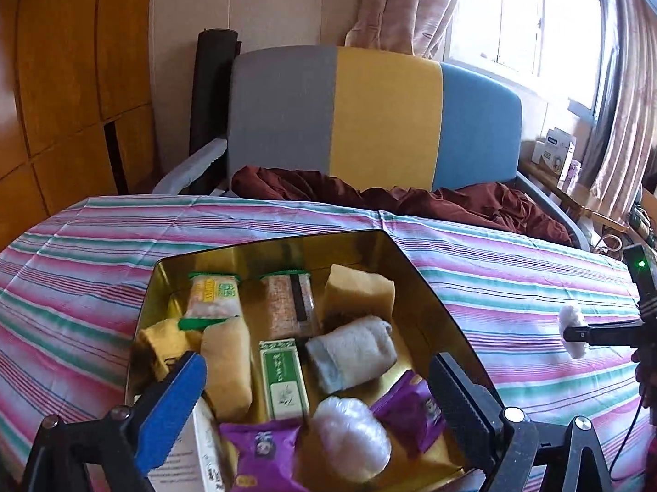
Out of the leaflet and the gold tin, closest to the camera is the leaflet.
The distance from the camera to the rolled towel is 21.0 cm.
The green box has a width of 3.0 cm.
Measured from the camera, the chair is 82.9 cm away.
